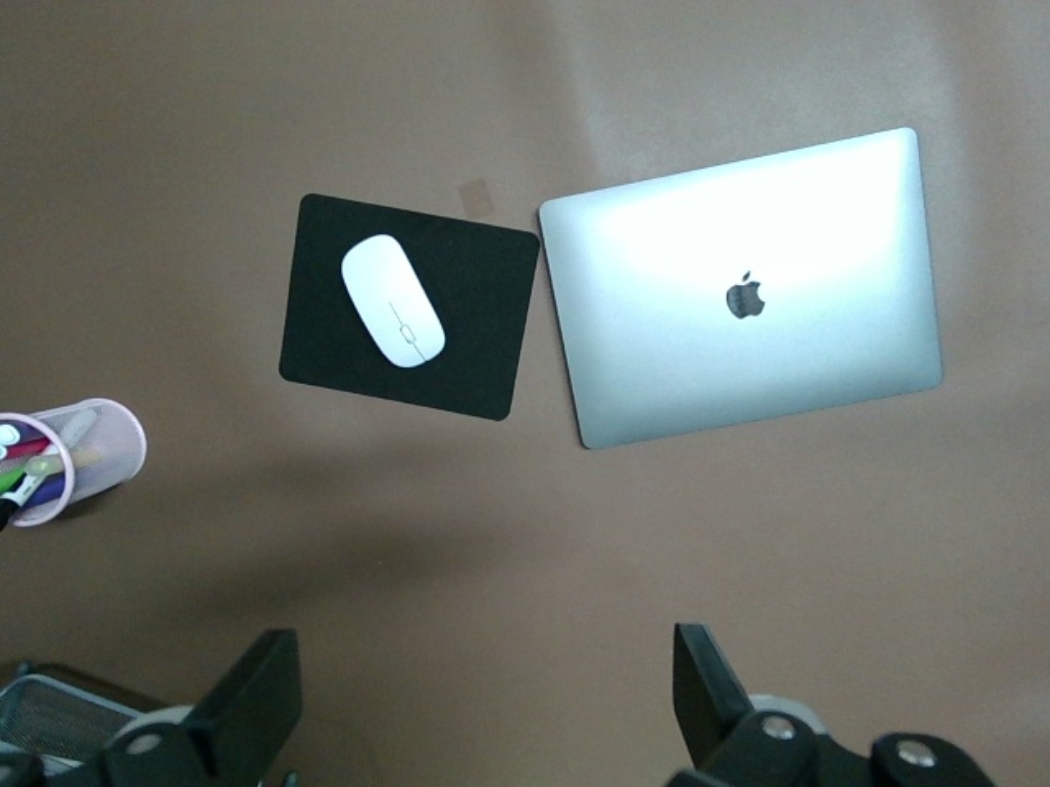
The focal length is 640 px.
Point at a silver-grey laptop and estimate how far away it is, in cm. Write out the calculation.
Position in the image: (760, 287)
Opposite edges: (561, 326), (927, 256)
Span in pixels = sqrt((927 - 561)^2 + (326 - 256)^2) = 373 px
True span ≈ 29.9 cm
Depth = focal length * true span / span in pixels = 640 * 29.9 / 373 = 51.3 cm
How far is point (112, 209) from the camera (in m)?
0.541
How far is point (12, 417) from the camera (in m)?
0.462
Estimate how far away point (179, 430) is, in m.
0.568
